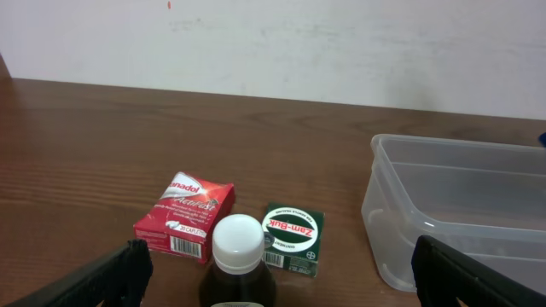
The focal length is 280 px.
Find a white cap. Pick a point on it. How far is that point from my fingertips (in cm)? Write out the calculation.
Where the fingertips would meet: pixel (272, 252), depth ≈ 9.5 cm
White cap: pixel (237, 235), depth ≈ 15.9 cm
Ahead = object depth - fingertip depth = 15.9 - 9.5 = 6.4 cm
Right of the fingertips ≈ -2.1 cm
Down from the fingertips ≈ 1.3 cm
Straight-line distance = sqrt(ahead^2 + right^2 + down^2) = sqrt(6.4^2 + (-2.1)^2 + 1.3^2) = 6.9 cm
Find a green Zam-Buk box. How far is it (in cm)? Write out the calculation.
Location: (293, 224)
Edge pixels: (285, 268), (298, 208)
Size in pixels = sqrt((298 - 285)^2 + (268 - 208)^2) = 61 px
Actual size ≈ 6.2 cm
Distance = focal length * actual size / size in pixels = 280 * 6.2 / 61 = 28.5 cm
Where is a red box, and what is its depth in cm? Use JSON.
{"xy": [175, 228], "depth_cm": 25.4}
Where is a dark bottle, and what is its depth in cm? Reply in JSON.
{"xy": [237, 284], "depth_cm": 16.4}
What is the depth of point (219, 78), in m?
0.587
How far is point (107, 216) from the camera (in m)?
0.303
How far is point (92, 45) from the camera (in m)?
0.554
